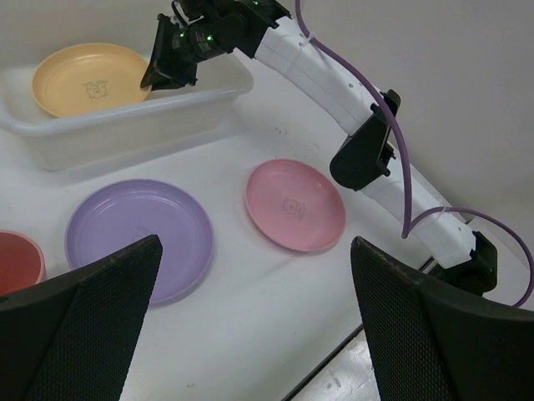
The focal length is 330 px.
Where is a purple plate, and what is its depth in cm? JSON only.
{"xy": [125, 212], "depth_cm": 49.5}
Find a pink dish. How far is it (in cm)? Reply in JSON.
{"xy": [295, 206], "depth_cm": 61.5}
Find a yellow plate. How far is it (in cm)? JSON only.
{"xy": [89, 77], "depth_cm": 61.4}
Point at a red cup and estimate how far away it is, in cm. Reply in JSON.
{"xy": [22, 271], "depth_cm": 34.6}
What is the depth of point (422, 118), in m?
0.795
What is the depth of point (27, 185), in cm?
46.8
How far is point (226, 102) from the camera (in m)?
0.585
